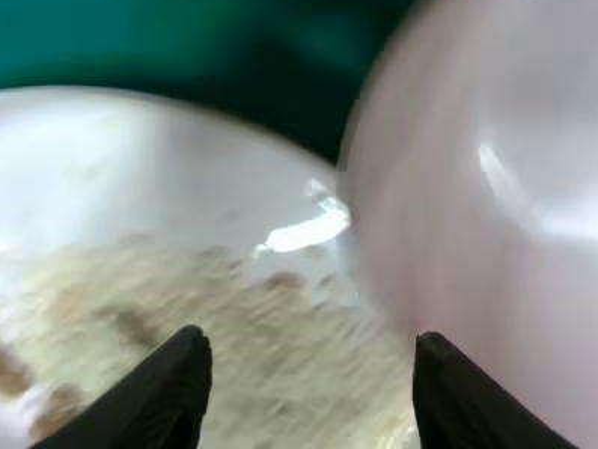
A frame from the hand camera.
### how far should the hand go to the side and up or down to be in front of the white bowl near x=568, y=163
Right by 6.0 centimeters / up by 2.6 centimeters

### How far is the white plate near x=21, y=171 from where the fingertips are?
8.8 centimeters

### How much reach is still needed along the approach axis to get level with the white bowl near x=568, y=163?
3.3 centimeters

